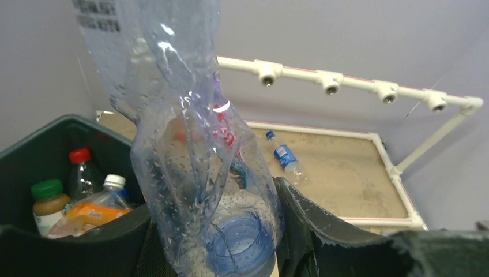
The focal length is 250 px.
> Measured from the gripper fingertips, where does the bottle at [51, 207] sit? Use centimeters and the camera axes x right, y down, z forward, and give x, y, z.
(-31.5, 8.7, 25.6)
